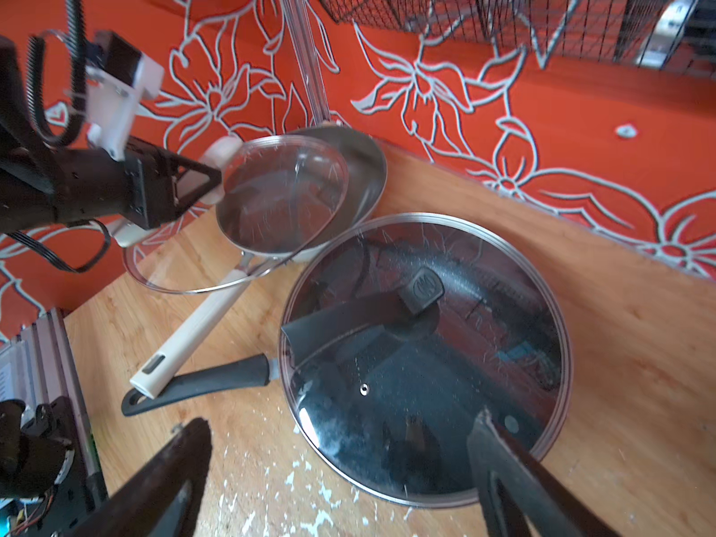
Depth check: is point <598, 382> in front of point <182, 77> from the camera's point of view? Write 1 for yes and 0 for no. 1
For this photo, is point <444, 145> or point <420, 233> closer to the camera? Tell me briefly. Point <420, 233> is closer to the camera.
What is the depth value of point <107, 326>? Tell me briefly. Approximately 52.3 cm.
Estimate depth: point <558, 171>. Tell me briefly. It's about 47.9 cm away.
